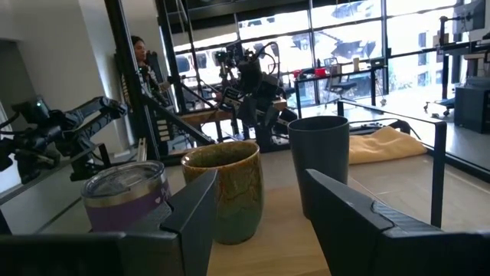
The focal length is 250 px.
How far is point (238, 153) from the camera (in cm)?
33.3
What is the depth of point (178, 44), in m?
5.029
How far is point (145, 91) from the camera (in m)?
0.755
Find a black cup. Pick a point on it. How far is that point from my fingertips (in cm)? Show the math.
Where the fingertips would meet: pixel (267, 180), depth ~ 10.9 cm
Black cup: pixel (318, 133), depth ~ 28.9 cm
Forward = object depth - fingertip depth = 28.9 - 10.9 = 18.0 cm
Right of the fingertips ~ 7.6 cm
Down from the fingertips ~ -2.3 cm
Distance = sqrt(forward**2 + right**2 + down**2) = sqrt(18.0**2 + 7.6**2 + (-2.3)**2) = 19.7 cm
